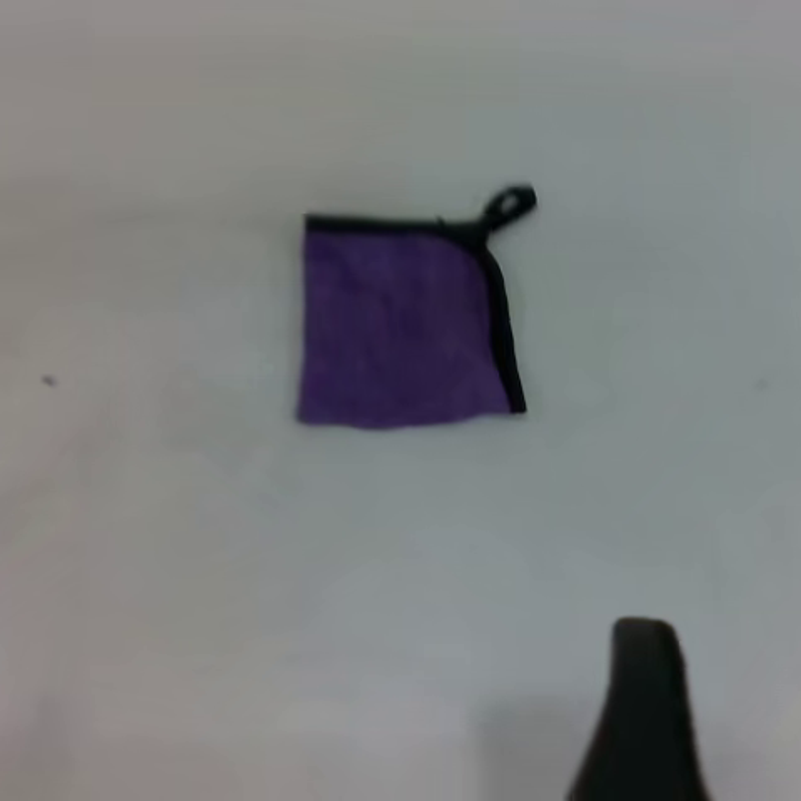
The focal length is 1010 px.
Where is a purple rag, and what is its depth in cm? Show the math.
Position in the image: (403, 324)
Endpoints: (412, 426), (420, 221)
Apparent span = √((420 - 412)² + (426 - 221)²) = 205 px
True span ≈ 11.3 cm
Depth = focal length · true span / apparent span = 1010 · 11.3 / 205 = 55.7 cm
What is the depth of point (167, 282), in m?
0.538
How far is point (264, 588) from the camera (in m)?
0.496
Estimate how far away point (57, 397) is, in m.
0.516
